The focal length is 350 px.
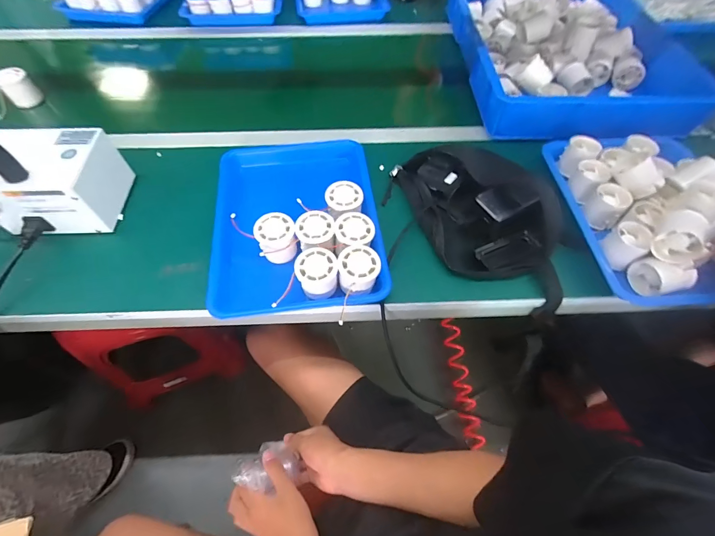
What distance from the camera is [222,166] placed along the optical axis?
614 millimetres

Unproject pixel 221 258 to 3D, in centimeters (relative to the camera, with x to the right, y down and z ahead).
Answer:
(-20.0, -1.3, 51.8)

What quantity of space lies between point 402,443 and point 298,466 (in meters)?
0.17

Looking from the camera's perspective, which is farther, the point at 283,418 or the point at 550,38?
the point at 283,418

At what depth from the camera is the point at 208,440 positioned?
3.511ft

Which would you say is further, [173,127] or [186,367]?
[173,127]

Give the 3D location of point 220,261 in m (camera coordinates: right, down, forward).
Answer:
(-0.201, -0.009, 0.515)

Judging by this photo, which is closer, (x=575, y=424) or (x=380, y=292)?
(x=380, y=292)

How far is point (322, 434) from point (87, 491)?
791mm

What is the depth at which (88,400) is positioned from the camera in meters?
0.99

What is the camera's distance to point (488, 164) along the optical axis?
0.66 m

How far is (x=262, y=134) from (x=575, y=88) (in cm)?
68.1

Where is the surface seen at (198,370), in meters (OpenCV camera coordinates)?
(-0.479, 0.308, 1.060)

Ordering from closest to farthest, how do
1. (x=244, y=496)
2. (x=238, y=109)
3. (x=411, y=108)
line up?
(x=244, y=496)
(x=411, y=108)
(x=238, y=109)

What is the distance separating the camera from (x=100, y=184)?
0.54 m

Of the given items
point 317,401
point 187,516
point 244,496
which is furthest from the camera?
point 187,516

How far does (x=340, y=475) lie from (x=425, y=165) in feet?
1.61

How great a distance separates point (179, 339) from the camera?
1.02 meters

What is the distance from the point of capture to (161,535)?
0.53 meters

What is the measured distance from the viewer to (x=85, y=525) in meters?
0.88

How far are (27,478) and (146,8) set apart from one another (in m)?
1.15

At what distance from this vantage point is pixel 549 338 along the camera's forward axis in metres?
1.00

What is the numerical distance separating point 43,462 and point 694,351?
1479 mm
